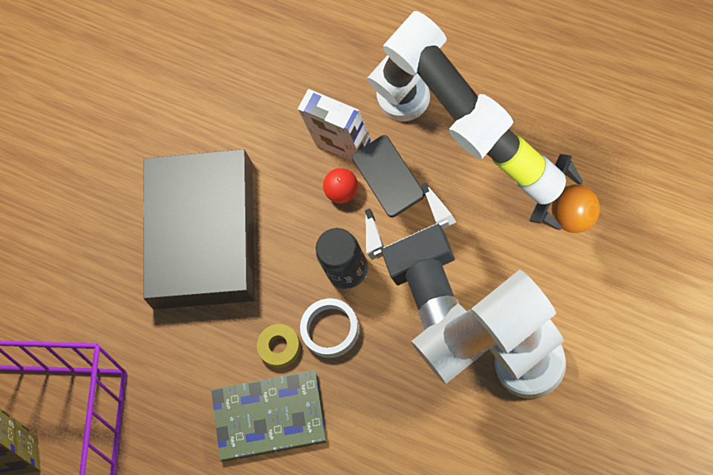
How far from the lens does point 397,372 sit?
133.50 inches

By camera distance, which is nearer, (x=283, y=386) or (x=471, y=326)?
(x=471, y=326)

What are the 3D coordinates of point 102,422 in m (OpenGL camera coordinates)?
(-0.420, -0.306, -3.346)

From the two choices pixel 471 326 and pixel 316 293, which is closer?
pixel 471 326

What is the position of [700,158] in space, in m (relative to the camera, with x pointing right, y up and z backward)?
(0.581, 0.134, -3.426)

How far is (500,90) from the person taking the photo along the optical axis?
3.525 metres

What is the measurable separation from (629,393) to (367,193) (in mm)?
574

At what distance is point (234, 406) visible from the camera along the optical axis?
3.403m

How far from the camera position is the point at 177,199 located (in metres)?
3.486

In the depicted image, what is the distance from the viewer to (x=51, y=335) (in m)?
3.514

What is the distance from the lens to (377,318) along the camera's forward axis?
3427mm

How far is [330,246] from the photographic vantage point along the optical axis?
10.997ft

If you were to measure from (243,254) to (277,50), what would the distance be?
413mm

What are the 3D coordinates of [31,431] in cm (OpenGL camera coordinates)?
(-54.9, -32.8, -342.6)

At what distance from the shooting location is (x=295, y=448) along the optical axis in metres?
3.378

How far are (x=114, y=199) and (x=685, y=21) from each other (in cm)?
104.5

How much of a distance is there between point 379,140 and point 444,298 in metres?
0.343

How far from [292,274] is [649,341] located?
2.026ft

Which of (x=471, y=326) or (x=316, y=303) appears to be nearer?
(x=471, y=326)

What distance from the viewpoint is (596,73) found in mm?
3506

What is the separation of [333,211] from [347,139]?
154mm
